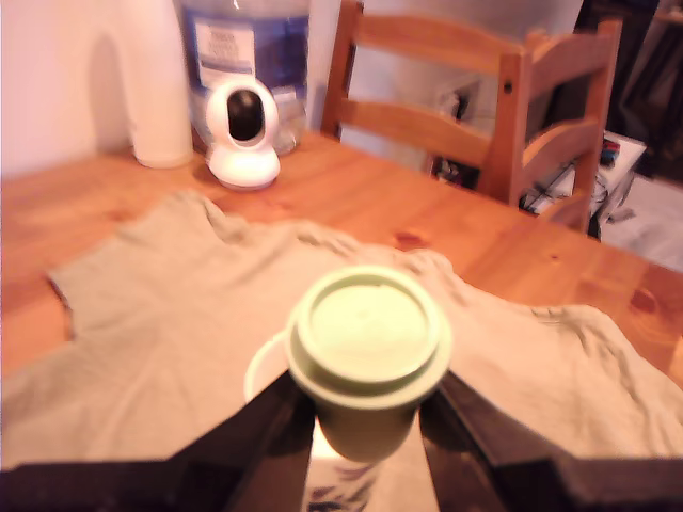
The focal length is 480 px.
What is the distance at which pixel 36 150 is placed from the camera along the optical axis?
0.547 metres

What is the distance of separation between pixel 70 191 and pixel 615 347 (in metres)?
0.538

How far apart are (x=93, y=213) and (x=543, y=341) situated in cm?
43.9

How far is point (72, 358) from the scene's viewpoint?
1.064 feet

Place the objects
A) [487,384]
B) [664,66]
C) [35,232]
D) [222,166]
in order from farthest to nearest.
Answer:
[664,66], [222,166], [35,232], [487,384]

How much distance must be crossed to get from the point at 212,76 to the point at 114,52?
0.400 ft

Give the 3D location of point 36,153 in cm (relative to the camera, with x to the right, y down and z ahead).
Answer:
(-34.8, -12.1, 54.8)

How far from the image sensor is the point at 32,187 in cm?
52.0

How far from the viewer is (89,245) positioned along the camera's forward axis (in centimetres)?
44.5

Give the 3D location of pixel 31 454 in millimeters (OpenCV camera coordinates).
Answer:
(-179, 112, 275)

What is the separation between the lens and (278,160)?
578mm

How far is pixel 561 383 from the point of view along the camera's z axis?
0.351 metres

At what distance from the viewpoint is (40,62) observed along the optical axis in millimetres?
511

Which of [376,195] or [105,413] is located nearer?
[105,413]

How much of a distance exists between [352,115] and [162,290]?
0.511 metres

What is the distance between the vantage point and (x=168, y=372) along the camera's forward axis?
13.03 inches

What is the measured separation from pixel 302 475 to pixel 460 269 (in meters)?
0.382

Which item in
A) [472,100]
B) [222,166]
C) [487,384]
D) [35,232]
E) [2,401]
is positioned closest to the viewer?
[2,401]

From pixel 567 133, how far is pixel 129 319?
64.8 cm

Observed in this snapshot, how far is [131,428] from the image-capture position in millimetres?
296

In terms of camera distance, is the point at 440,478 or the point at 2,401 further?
the point at 2,401

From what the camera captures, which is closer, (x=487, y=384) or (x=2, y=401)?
(x=2, y=401)

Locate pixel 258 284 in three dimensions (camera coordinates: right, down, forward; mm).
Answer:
(-74, 21, 414)
